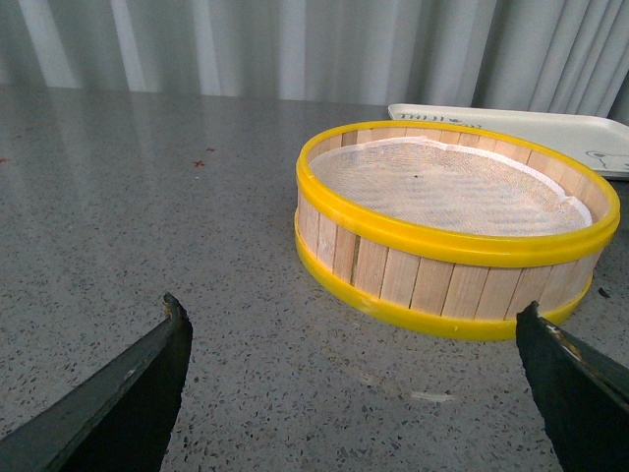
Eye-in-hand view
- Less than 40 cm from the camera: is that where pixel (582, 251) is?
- yes
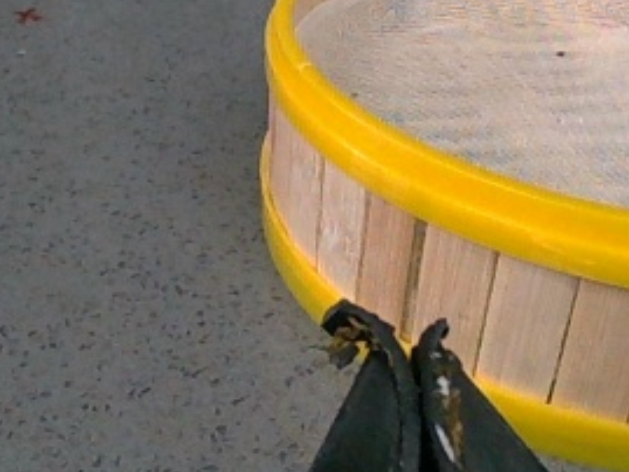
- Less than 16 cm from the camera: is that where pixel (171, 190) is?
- no
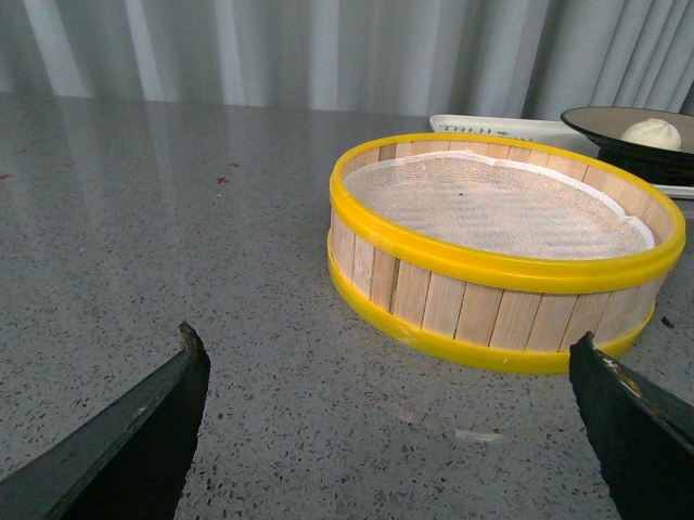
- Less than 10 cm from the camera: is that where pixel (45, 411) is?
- no
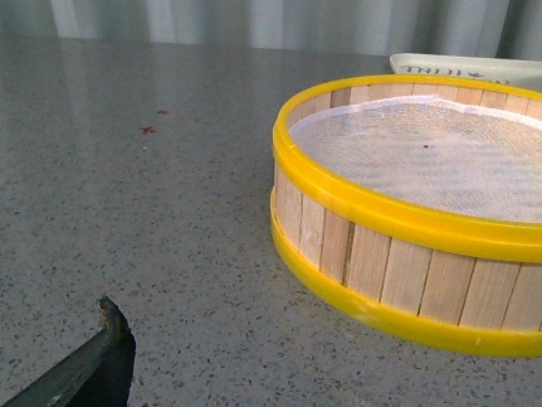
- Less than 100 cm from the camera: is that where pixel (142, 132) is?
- yes
